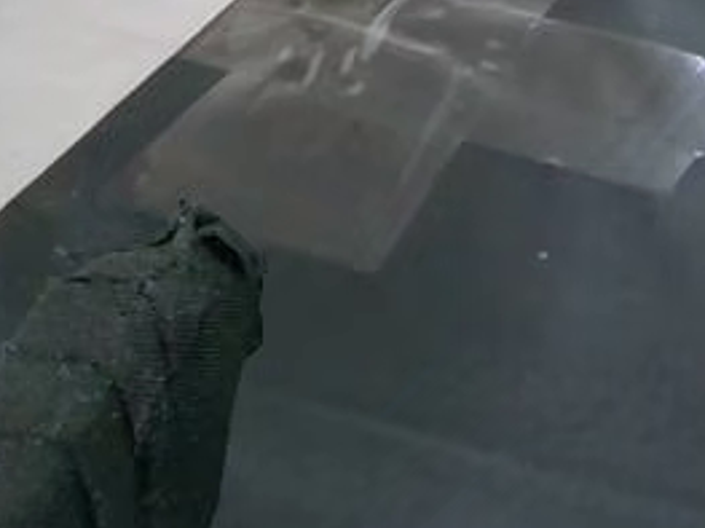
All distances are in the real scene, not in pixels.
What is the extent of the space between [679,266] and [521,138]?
49 millimetres

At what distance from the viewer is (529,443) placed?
7.23 inches

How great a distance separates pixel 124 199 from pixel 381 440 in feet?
0.25

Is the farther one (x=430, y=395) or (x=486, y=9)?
(x=486, y=9)

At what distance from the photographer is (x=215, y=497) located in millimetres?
95

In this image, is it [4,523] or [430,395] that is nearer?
[4,523]

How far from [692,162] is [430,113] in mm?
59

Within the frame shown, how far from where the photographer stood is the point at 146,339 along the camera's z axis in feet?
0.26

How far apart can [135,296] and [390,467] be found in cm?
10.5

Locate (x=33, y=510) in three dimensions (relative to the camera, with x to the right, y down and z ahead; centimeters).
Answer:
(-1.7, 1.3, 6.7)

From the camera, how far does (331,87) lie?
0.837 ft

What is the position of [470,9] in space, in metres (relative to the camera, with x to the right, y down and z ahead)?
(0.031, -0.065, 0.282)

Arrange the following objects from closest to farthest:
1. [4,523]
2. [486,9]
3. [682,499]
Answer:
[4,523] < [682,499] < [486,9]

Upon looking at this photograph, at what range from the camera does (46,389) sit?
0.241 ft

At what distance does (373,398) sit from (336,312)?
0.02 meters

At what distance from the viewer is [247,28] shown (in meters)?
0.27

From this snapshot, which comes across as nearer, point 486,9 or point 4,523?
point 4,523

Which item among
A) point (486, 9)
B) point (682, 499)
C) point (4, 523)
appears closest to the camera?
point (4, 523)

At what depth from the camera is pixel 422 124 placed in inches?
9.62

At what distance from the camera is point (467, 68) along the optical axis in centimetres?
26.2

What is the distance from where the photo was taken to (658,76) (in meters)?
0.26

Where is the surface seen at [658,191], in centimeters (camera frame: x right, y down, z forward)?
(6.5, -1.5, 22.9)

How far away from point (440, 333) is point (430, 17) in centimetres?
10.7
